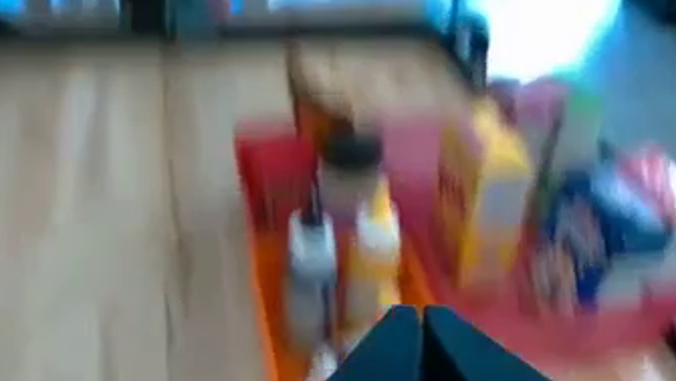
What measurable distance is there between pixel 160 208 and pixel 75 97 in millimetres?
207

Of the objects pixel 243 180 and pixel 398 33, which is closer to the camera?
pixel 243 180

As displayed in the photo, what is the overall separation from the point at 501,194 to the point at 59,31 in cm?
58.4

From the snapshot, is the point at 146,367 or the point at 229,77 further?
the point at 229,77

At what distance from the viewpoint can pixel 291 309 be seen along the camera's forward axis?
42.3 centimetres

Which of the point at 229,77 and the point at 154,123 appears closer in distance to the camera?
the point at 154,123

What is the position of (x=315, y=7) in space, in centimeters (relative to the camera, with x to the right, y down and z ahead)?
(-2.8, -24.1, 88.2)

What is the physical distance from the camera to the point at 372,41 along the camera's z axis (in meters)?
0.862

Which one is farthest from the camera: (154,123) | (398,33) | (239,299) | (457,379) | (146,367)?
(398,33)

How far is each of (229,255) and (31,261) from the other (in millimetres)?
147

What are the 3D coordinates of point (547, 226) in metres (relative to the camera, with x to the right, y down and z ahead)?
(0.149, 0.026, 0.457)

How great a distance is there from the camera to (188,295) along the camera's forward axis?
0.488 metres

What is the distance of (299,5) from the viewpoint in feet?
2.903

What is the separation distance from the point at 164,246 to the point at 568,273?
309 mm

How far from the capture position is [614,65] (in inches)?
114.10

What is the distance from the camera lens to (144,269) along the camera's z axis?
507mm

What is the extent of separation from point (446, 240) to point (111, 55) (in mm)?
476

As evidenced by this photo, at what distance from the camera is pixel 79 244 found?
0.522m

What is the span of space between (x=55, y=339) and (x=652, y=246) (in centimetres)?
39.6

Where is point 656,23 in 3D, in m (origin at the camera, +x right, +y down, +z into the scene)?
(1.655, -0.867, 3.358)

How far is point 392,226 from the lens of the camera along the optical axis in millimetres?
414

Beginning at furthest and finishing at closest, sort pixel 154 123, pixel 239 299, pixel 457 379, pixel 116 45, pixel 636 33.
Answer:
pixel 636 33 → pixel 116 45 → pixel 154 123 → pixel 239 299 → pixel 457 379

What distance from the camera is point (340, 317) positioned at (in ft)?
1.517
